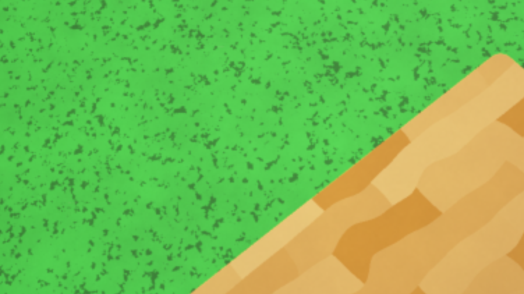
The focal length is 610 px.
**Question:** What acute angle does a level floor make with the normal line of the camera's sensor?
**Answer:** 68 deg.

